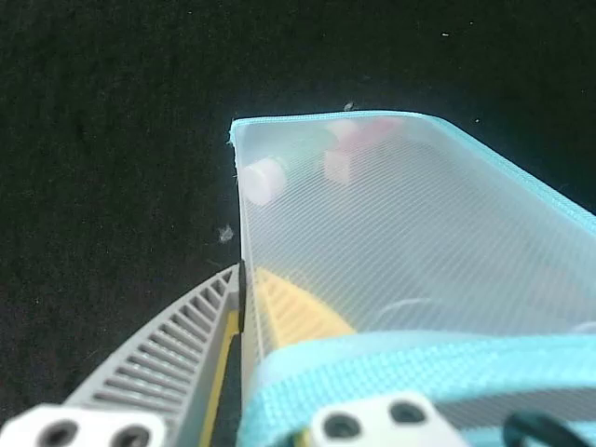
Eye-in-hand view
Can you tell how far the point at <336, 23> is from the camera? Answer in cm. Answer in JSON. Answer: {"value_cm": 25.2}
Does the point at <170, 271> fall at a range of less than 10 cm from the camera? Answer in JSON. Answer: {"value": false}
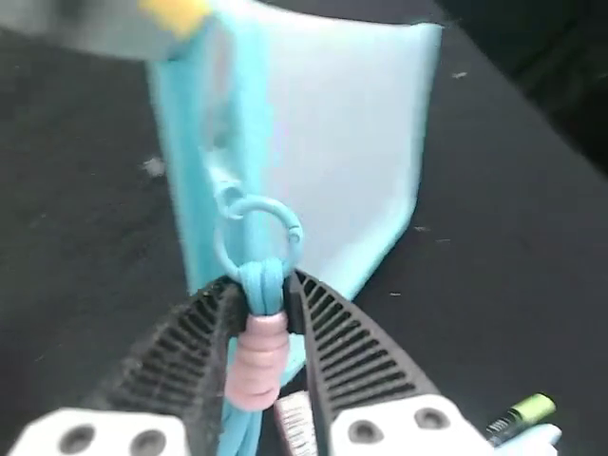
Can you tell how far the pink bead at <257, 356> is from the camera? Answer in cm. Answer in JSON. Answer: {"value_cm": 12.2}
Does the point at <584, 364> fall at a range of less than 50 cm from the camera? Answer in JSON. Answer: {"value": true}
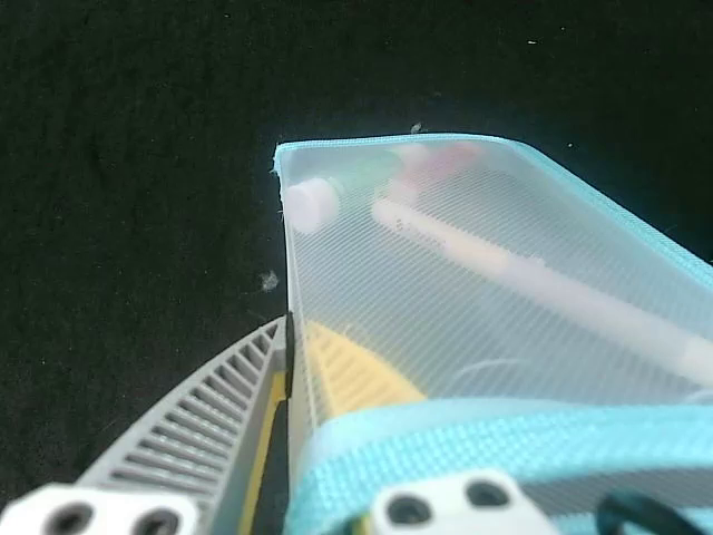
Can you tell how far the white cap at <310, 204> is from the camera? Answer in cm. Answer in JSON. Answer: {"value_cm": 23.7}
Does the point at <23, 294> fall at a range of less than 58 cm from the camera? Answer in JSON. Answer: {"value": true}
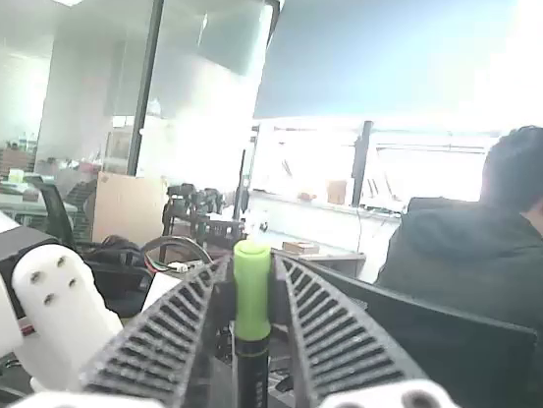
Can you tell how far the point at <316, 34> is from the camera? Answer in cm. Answer in JSON. Answer: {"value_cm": 321.6}
Does the point at <305, 210> fall at a range of less than 220 cm from the camera? Answer in JSON. Answer: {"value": false}
